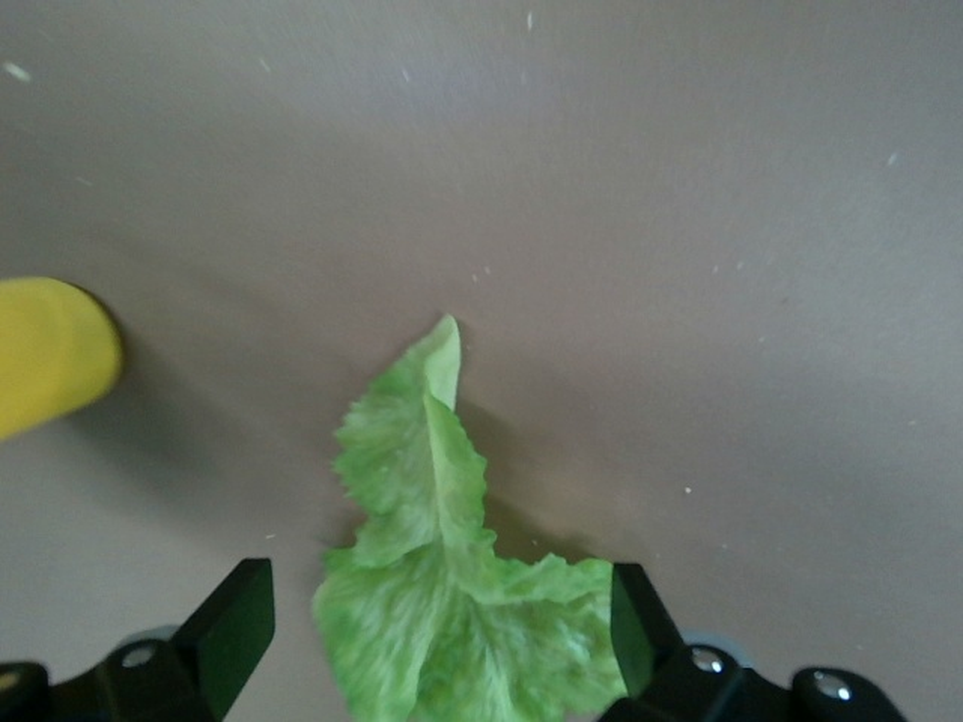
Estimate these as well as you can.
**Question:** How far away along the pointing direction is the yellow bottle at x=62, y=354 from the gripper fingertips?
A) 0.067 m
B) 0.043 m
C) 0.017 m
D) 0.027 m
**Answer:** D) 0.027 m

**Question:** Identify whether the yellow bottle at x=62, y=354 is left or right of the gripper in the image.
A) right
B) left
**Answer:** B) left

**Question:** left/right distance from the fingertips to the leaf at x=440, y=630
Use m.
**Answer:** 0.005 m left

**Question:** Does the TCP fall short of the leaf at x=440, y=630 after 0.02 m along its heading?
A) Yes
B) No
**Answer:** A) Yes

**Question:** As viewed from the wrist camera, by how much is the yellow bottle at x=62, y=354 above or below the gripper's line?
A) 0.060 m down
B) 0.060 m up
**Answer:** B) 0.060 m up

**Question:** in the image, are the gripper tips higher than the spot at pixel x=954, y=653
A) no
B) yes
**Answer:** B) yes

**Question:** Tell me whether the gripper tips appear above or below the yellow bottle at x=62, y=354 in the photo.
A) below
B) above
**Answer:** A) below

